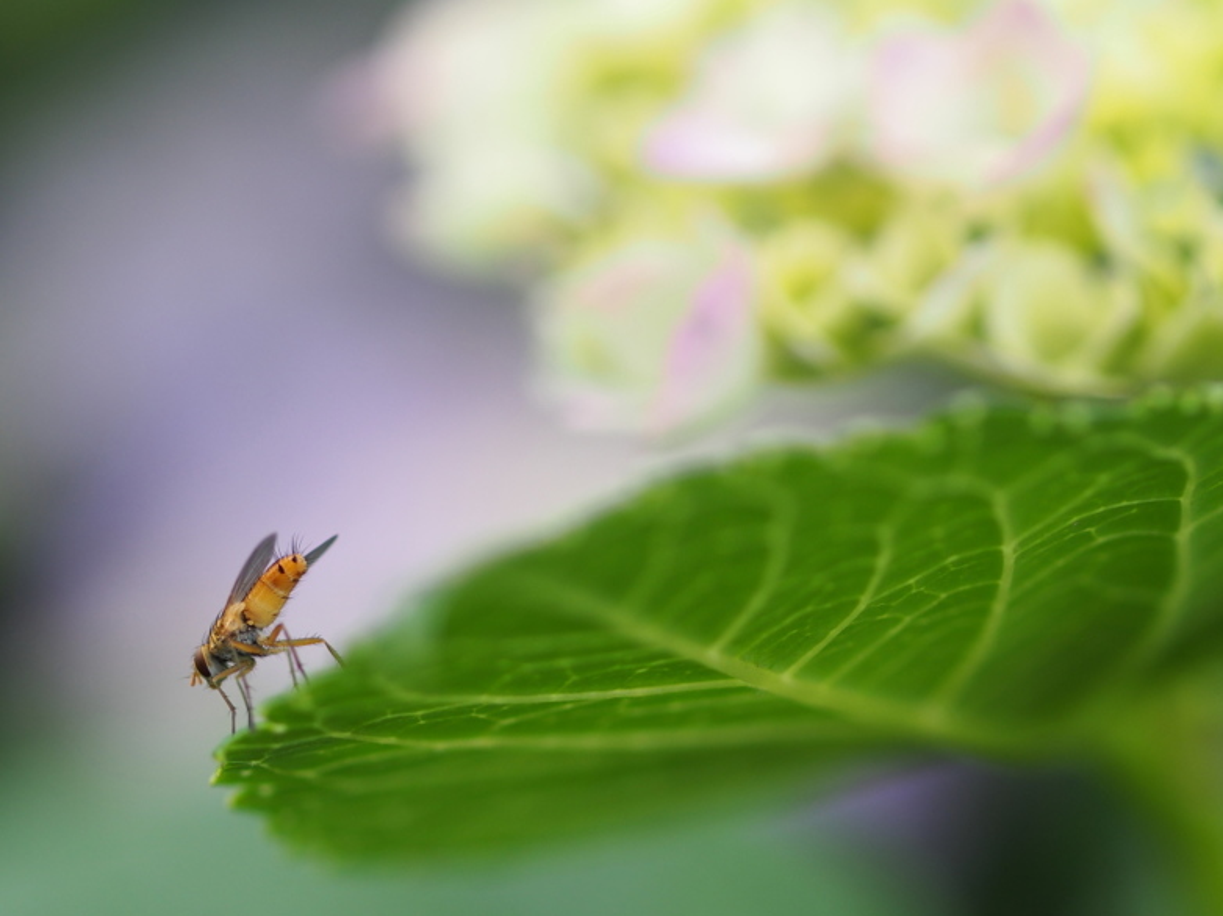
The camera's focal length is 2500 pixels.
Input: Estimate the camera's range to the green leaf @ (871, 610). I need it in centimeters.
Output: Approximately 10.5 cm
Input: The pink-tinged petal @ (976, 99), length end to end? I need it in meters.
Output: Approximately 0.011 m
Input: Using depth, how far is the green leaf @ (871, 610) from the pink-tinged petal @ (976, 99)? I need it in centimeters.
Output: Approximately 2.7 cm
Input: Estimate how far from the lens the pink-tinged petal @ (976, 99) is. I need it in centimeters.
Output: Approximately 11.7 cm
